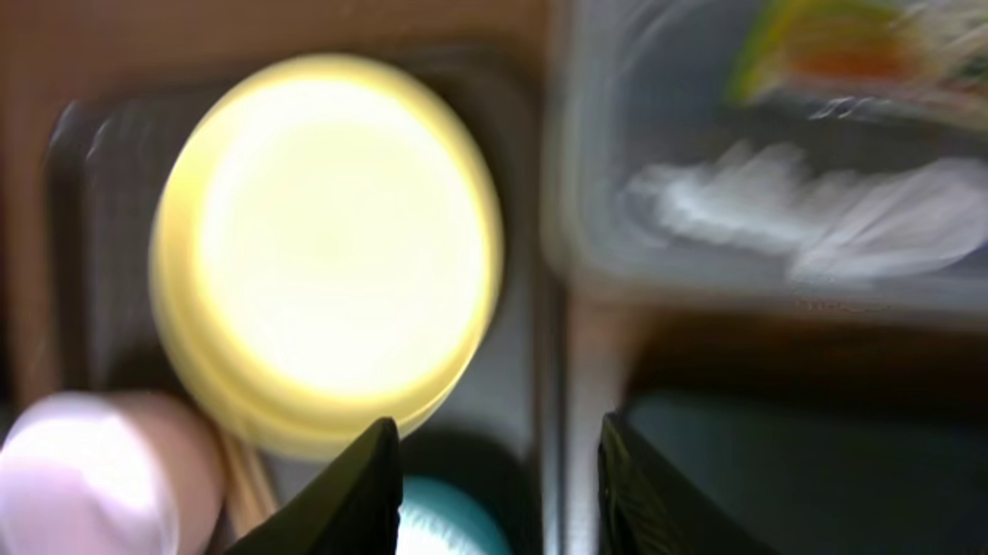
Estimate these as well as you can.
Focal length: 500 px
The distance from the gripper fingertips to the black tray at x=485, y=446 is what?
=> 162mm
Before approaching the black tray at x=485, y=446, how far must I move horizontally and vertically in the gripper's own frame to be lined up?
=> left 3mm, down 110mm
